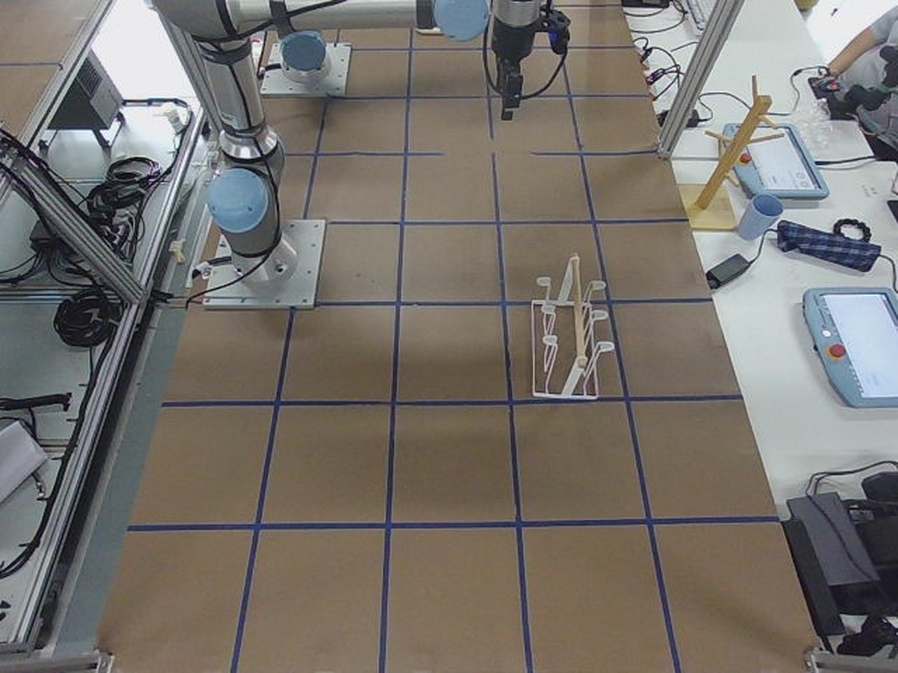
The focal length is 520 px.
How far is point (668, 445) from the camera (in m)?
1.011
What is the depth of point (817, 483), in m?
1.046
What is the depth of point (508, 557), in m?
0.916
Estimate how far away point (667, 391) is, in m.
1.067
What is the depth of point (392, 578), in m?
0.903
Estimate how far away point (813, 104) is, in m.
1.593
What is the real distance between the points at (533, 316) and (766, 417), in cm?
54.7
